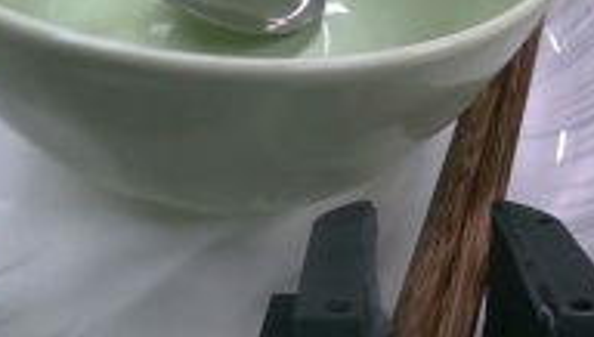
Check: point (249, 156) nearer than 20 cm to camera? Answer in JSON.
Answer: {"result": true}
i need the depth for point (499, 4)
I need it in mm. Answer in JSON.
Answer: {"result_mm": 133}
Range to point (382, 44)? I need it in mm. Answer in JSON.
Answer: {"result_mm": 169}
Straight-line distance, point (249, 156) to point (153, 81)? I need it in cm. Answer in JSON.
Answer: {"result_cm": 2.1}
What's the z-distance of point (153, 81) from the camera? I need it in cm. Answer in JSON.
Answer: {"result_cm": 8.2}
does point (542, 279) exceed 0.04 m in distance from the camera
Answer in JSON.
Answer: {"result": true}
